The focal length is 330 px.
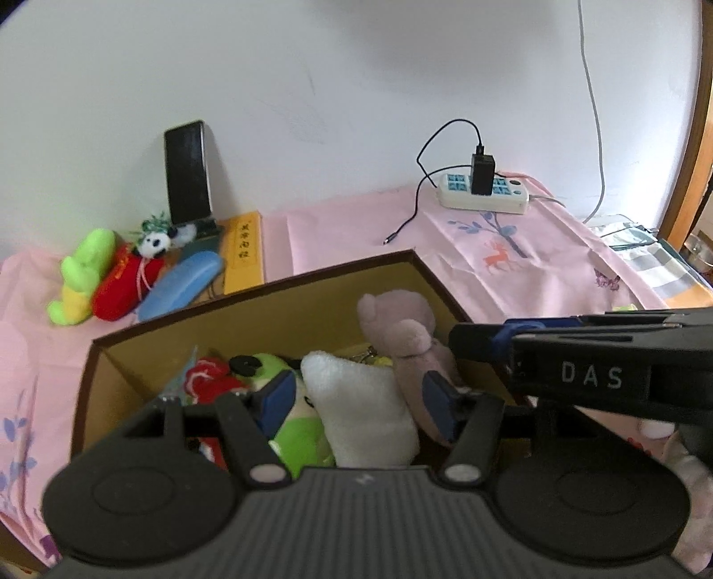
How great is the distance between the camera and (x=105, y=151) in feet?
1.28

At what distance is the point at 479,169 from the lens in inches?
19.87

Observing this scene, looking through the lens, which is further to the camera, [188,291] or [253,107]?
[253,107]

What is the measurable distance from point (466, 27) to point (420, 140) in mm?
250

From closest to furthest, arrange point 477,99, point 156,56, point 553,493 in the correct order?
point 553,493 → point 156,56 → point 477,99

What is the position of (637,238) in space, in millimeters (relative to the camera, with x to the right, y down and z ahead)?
(753, -161, 686)

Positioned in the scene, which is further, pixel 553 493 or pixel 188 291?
pixel 188 291

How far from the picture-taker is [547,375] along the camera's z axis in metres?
0.09

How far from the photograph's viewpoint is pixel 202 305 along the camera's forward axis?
256 millimetres

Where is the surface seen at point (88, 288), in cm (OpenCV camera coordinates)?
(-43.3, -1.1, 37.8)

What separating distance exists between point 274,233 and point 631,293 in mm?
581

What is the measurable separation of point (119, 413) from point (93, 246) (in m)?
0.34

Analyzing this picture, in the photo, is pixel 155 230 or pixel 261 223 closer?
pixel 155 230

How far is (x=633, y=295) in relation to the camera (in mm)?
379

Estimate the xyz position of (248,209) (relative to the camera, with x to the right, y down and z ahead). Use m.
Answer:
(-0.215, -0.156, 0.564)

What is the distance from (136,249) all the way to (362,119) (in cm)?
43.3

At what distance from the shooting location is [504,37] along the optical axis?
451 mm

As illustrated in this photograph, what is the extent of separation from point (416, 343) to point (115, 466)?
199 mm

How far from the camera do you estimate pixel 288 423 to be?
219mm

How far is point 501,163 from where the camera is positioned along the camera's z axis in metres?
0.65

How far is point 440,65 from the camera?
1.564ft

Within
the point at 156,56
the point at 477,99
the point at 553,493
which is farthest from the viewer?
the point at 477,99

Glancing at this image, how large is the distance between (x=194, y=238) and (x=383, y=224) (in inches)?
12.75
